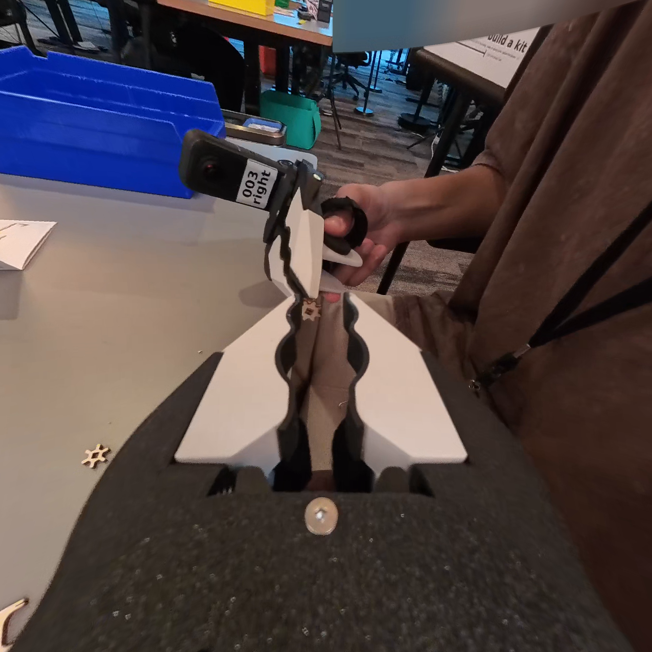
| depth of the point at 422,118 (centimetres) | 327.1 |
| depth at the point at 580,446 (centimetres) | 22.5 |
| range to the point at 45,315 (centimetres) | 25.5 |
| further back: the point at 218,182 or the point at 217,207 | point at 217,207 |
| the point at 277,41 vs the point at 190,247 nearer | point at 190,247 |
